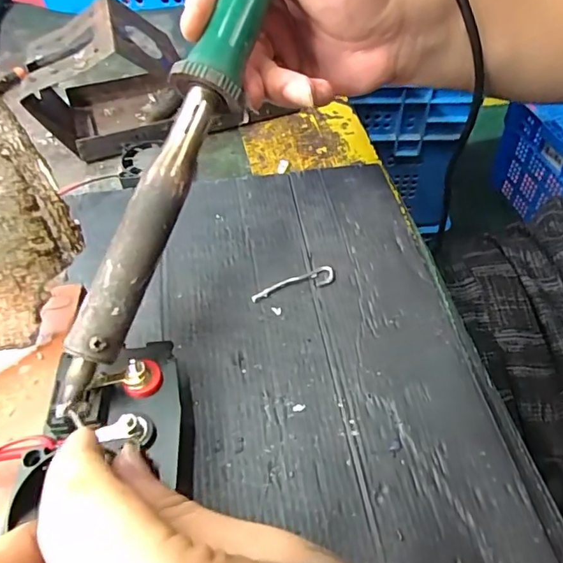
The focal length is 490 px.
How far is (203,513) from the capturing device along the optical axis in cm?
15.1

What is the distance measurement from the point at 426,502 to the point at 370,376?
0.06 meters

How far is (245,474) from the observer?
0.708ft

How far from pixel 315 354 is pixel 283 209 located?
10.4 cm

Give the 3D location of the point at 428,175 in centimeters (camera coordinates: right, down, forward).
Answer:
(24.6, -17.7, 78.7)

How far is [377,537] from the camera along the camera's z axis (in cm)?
19.7

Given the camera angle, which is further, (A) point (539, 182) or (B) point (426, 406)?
(A) point (539, 182)

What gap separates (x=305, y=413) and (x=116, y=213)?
177 millimetres

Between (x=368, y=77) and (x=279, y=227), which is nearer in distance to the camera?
(x=368, y=77)

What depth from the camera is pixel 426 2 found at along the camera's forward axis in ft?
0.82

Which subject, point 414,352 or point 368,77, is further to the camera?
point 368,77

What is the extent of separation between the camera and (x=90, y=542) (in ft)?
0.37

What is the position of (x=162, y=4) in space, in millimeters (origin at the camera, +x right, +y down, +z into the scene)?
(-139, -333, 586)

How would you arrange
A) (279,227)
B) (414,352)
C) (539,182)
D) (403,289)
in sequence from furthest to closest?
(539,182) → (279,227) → (403,289) → (414,352)

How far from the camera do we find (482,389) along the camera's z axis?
231 millimetres

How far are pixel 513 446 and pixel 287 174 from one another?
0.714ft

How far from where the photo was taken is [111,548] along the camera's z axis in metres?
0.11

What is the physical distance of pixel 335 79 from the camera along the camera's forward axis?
0.27 metres

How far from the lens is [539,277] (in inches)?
15.10

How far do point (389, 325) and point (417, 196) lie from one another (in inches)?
24.40

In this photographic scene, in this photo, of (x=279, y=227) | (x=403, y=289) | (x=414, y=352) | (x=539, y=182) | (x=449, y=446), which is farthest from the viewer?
(x=539, y=182)

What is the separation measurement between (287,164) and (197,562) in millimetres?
274

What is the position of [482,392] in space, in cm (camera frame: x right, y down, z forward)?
(9.7, 5.3, 22.9)
